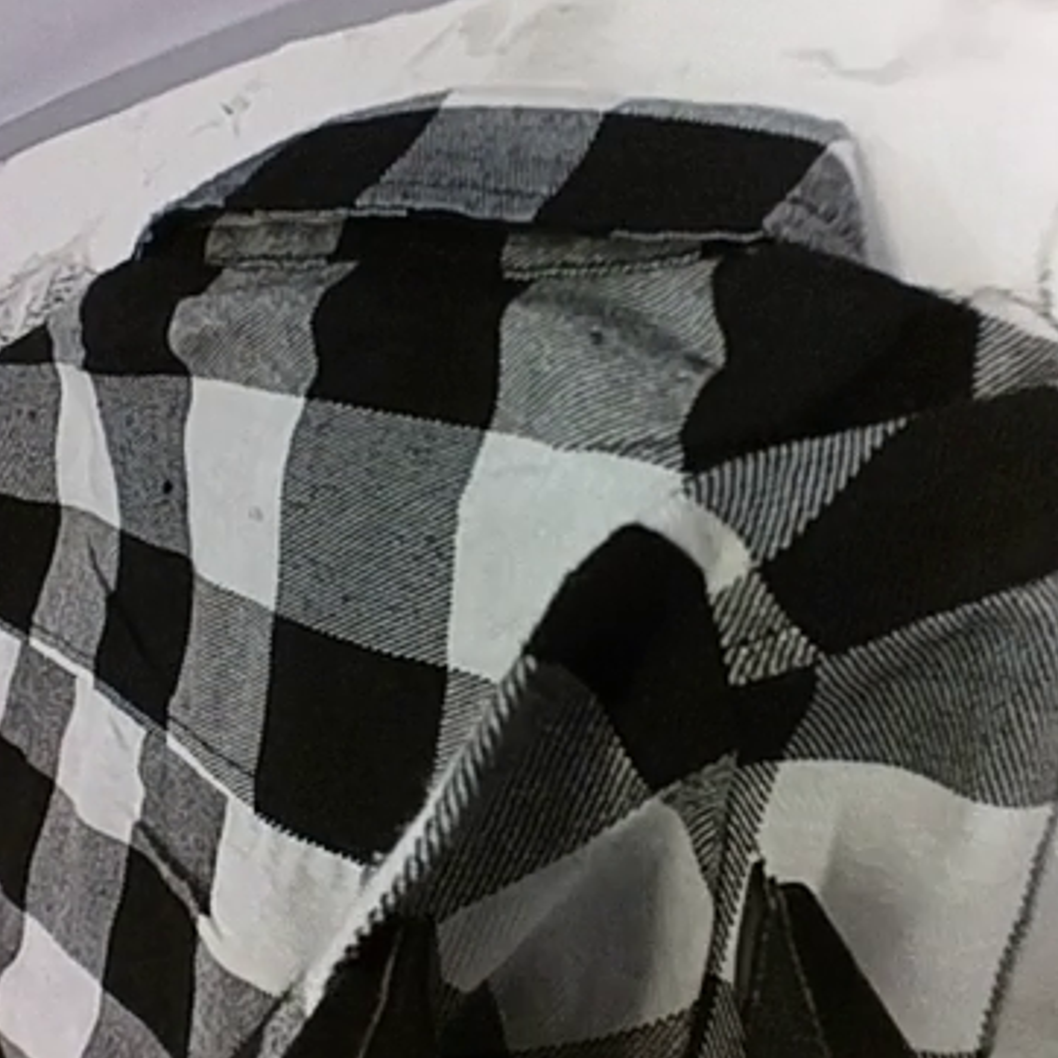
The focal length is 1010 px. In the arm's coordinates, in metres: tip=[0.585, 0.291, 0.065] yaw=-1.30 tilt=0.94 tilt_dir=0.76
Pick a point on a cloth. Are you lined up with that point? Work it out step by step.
Cloth: at (474, 644)
Where the gripper would land if it went straight down: (691, 919)
Gap right in the image ≈ -0.039 m
Gap up in the image ≈ 0.041 m
Image right, in the arm's axes = (cos(yaw), sin(yaw)) = (cos(-1.30), sin(-1.30)) = (0.267, -0.964)
Image up, in the arm's axes = (-sin(yaw), cos(yaw)) = (0.964, 0.267)
Move = gap right × image right + gap up × image up = -0.039 × (0.267, -0.964) + 0.041 × (0.964, 0.267) = (0.029, 0.049) m
New position = tip + move = (0.585, 0.291) + (0.029, 0.049) = (0.614, 0.340) m
Length of the move = √(0.029² + 0.049²) = 0.057 m
Lined up (within 0.02 m)? 0.057 ≥ 0.02, so no
